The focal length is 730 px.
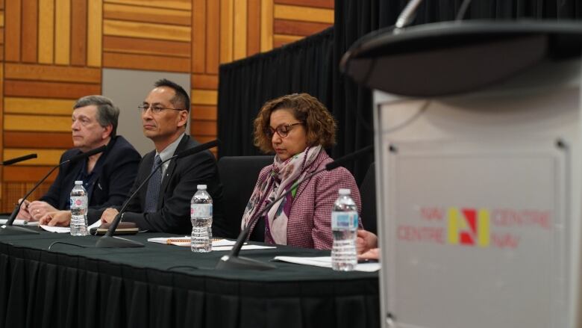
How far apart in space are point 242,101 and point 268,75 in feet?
1.76

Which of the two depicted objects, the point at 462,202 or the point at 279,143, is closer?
the point at 462,202

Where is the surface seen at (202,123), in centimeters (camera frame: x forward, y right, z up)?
(748, -91, 42)

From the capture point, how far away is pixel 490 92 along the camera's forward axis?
1062mm

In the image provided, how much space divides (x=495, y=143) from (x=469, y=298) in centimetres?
24

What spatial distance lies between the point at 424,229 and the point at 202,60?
21.1 feet

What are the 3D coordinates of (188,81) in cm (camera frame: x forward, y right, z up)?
(731, -103, 83)

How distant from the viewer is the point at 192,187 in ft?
10.9

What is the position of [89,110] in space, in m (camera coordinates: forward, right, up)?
(4.30, -1.19, 0.31)

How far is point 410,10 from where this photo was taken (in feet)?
3.79

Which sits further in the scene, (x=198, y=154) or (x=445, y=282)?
(x=198, y=154)

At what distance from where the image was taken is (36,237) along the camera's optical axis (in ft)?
9.27

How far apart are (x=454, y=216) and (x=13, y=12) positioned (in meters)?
6.33

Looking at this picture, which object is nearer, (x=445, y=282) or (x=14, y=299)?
(x=445, y=282)

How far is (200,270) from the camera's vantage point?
1.73 meters

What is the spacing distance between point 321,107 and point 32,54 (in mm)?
4435

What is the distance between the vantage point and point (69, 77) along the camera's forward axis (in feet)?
22.4

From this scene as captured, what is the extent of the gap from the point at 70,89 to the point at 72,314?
5110 millimetres

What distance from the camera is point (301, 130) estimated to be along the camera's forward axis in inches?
121

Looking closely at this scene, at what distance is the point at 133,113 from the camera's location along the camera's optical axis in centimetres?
698

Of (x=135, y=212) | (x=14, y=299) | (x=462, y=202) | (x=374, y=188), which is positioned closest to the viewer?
(x=462, y=202)

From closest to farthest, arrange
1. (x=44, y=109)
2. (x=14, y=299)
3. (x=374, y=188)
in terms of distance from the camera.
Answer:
(x=14, y=299), (x=374, y=188), (x=44, y=109)

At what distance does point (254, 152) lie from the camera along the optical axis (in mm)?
6602
